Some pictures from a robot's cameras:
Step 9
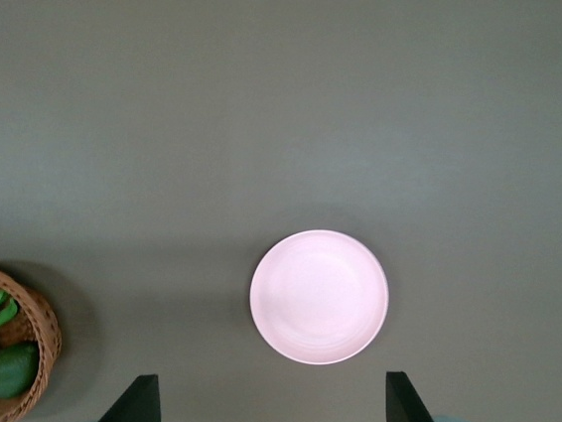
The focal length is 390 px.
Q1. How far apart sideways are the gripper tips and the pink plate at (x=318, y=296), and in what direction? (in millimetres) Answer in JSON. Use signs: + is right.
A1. {"right_mm": 44}

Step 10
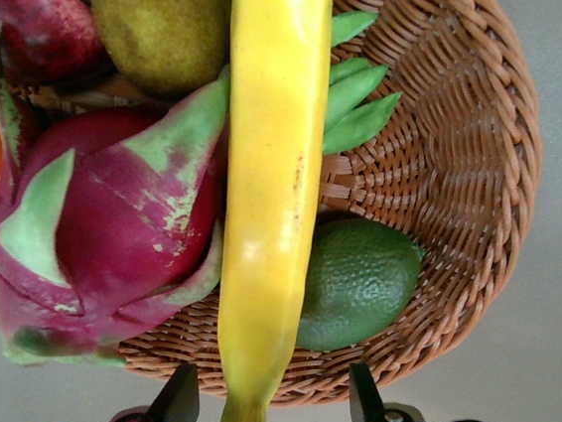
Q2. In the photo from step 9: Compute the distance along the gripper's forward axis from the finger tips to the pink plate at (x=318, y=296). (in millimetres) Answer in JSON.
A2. {"estimate_mm": 401}

